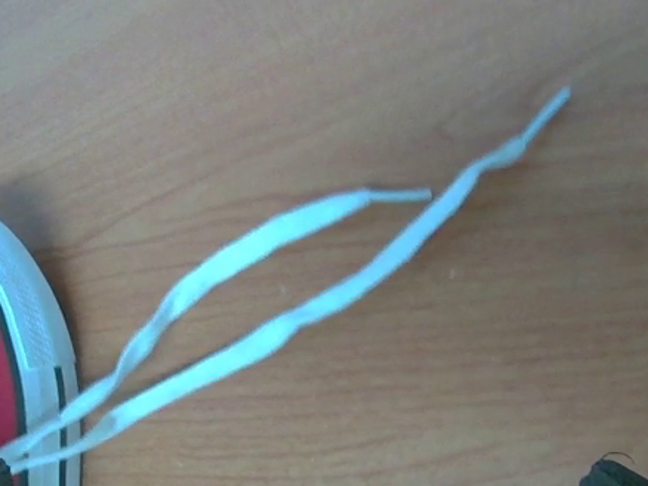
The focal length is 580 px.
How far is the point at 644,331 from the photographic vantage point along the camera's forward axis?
0.150 meters

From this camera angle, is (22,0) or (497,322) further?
(22,0)

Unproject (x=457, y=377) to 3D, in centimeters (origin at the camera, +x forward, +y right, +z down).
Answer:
(16.8, 3.9, 3.9)

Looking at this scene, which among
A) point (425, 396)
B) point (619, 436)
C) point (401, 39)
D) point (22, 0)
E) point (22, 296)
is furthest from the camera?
point (22, 0)

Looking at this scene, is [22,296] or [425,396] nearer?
[425,396]

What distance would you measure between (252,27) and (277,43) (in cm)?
1.6

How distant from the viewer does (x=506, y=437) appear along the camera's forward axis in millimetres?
159

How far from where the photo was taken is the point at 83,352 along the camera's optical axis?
239 mm

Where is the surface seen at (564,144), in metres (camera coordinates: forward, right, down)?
(0.169, 0.068, -0.028)

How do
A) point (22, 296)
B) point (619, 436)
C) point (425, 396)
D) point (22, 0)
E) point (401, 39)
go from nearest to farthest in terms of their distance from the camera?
point (619, 436) → point (425, 396) → point (401, 39) → point (22, 296) → point (22, 0)

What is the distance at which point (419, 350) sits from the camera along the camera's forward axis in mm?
175

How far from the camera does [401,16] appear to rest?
0.202 metres

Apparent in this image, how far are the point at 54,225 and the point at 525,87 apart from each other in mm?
208

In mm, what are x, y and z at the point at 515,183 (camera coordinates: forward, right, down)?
(173, 55, -17)

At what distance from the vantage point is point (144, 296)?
0.755 ft

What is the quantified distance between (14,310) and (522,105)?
0.199m

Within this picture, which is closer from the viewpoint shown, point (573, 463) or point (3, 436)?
point (573, 463)

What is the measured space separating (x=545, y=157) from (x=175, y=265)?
0.138 metres

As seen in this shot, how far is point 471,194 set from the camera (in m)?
0.178

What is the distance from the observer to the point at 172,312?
0.222 metres

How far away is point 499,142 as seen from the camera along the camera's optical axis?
178 mm

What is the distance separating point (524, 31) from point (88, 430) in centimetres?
21.7

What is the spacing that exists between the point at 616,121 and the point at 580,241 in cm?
3.4
